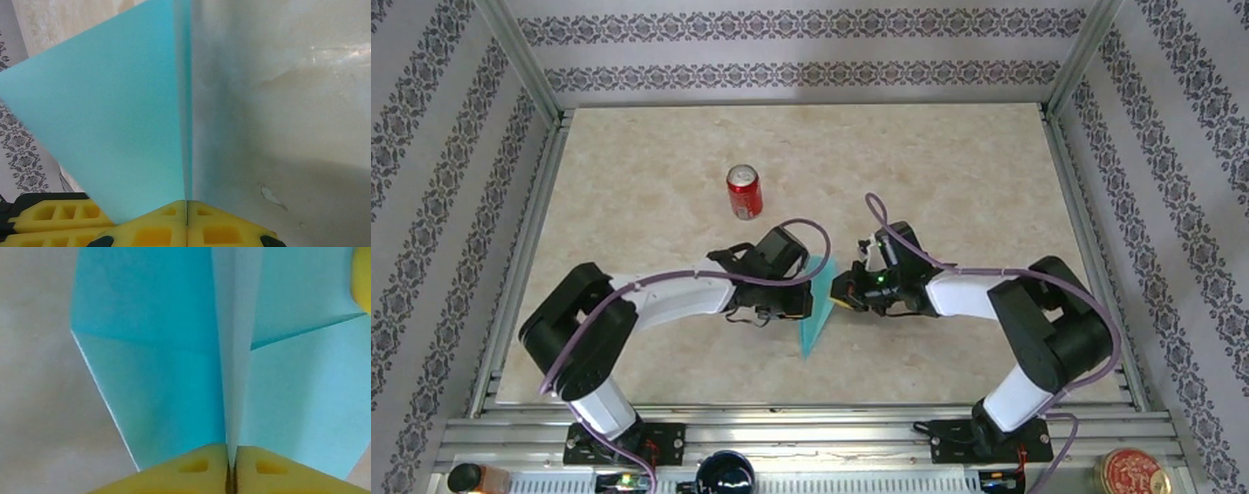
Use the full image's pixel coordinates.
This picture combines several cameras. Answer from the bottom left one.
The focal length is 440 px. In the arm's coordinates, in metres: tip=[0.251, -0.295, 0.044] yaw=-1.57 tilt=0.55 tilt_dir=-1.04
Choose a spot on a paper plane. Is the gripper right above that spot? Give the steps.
Paper plane: at (164, 247)
Where the gripper would land: (191, 424)
Error right in the picture: about -0.005 m
Error up in the picture: about 0.046 m
Picture right, in the arm's axes = (cos(yaw), sin(yaw)) = (cos(-1.57), sin(-1.57)) = (0.001, -1.000)
Picture up, in the arm's axes = (-sin(yaw), cos(yaw)) = (1.000, 0.001)
Move = error right * picture right + error up * picture up = -0.005 * (0.001, -1.000) + 0.046 * (1.000, 0.001) = (0.046, 0.005) m
Goal = tip + move = (0.251, -0.295) + (0.046, 0.005) = (0.297, -0.290) m
Length of the move = sqrt(0.046^2 + 0.005^2) = 0.046 m
Lined up (within 0.02 m)? 0.046 >= 0.02, so no
